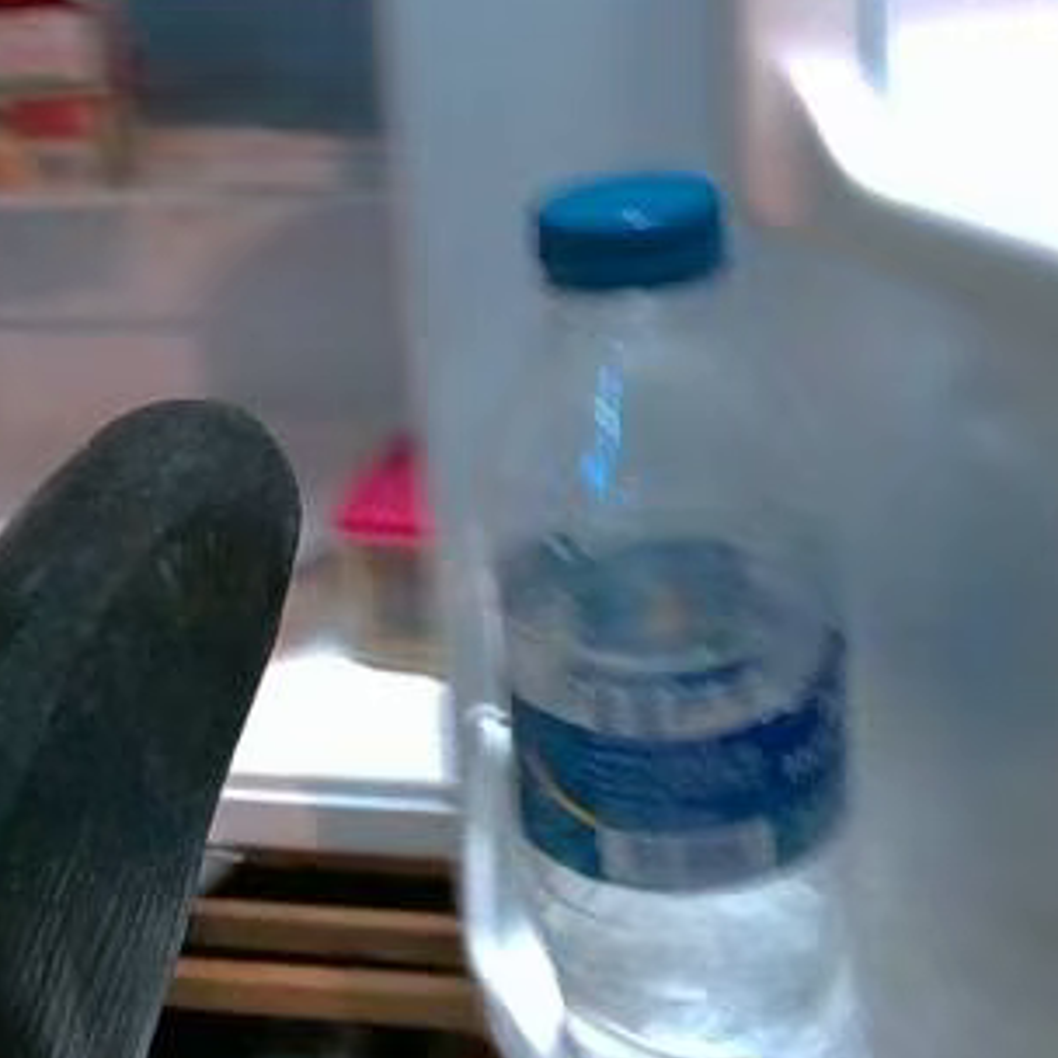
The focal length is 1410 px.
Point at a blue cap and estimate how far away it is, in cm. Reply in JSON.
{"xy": [621, 227], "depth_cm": 21.1}
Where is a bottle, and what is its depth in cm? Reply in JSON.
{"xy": [669, 638], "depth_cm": 22.9}
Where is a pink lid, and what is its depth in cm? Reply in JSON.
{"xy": [381, 513], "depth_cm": 52.7}
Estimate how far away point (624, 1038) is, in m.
0.263
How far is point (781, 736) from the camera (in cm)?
23.4
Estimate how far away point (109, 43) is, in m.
0.544
